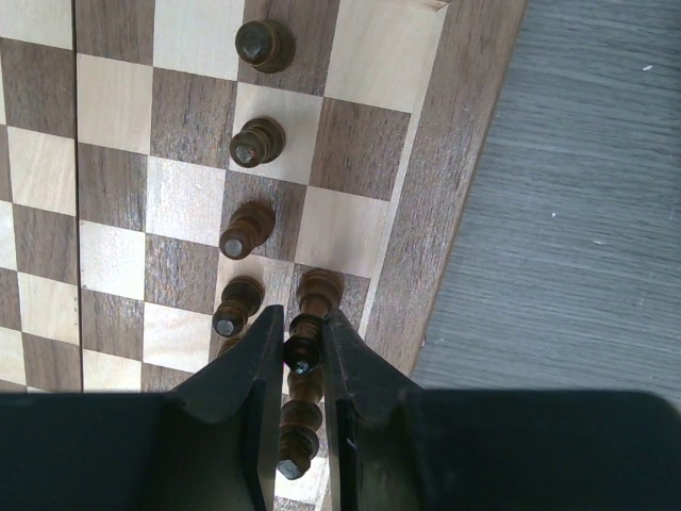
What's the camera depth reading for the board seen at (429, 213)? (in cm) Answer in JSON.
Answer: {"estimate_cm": 16.6}
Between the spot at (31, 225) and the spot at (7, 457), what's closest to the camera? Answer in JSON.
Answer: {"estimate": "spot at (7, 457)"}
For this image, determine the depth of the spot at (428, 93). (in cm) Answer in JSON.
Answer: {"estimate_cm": 15.2}
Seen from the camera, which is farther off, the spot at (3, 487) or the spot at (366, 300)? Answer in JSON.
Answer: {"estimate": "spot at (366, 300)"}
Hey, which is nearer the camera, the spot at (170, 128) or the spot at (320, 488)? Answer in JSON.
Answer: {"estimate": "spot at (170, 128)"}
